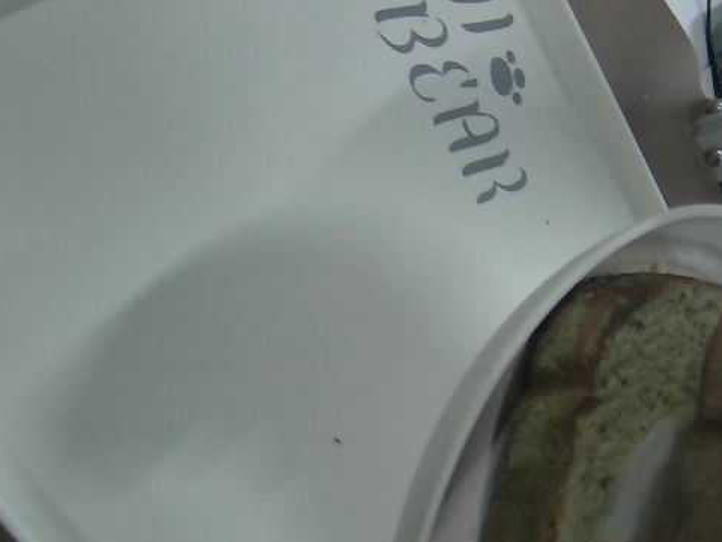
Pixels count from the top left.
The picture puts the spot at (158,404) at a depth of 18.5 centimeters.
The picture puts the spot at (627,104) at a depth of 31.3 centimeters.
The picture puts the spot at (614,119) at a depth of 30.2 centimeters.
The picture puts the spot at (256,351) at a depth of 20.3 centimeters.
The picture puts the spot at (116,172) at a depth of 18.5 centimeters.
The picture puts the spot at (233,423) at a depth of 19.6 centimeters.
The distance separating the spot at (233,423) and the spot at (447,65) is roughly 14.8 centimeters.
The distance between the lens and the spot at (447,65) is 25.6 centimeters.
